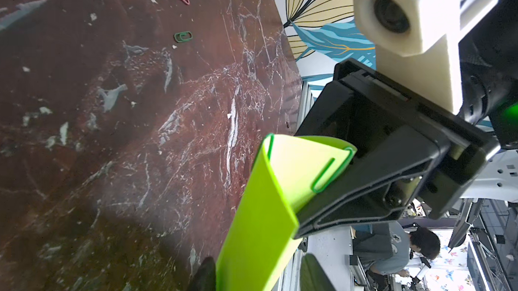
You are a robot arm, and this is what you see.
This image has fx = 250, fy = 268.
With the camera looking straight north, which compass direction, east or west, leads from the lime green document at (317, 160) toward the green paperclip at (182, 36)?
west
Which direction, right or left, would the lime green document at (317, 160) need to go to end up on the other side of the green paperclip at (182, 36) as seen by the camera?
left
